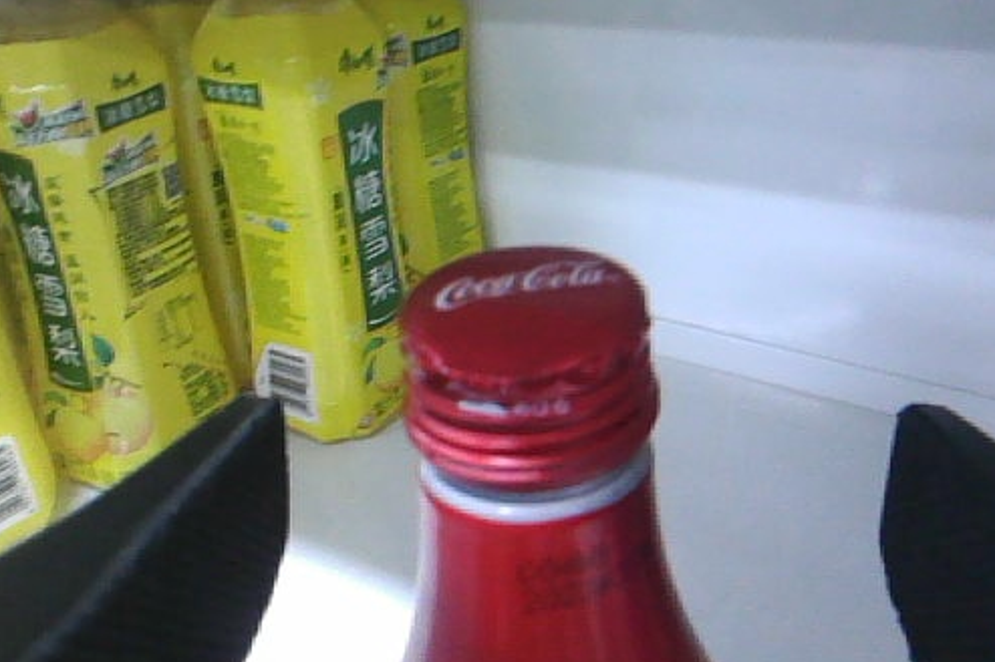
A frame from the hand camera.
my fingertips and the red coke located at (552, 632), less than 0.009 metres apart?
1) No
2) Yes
1
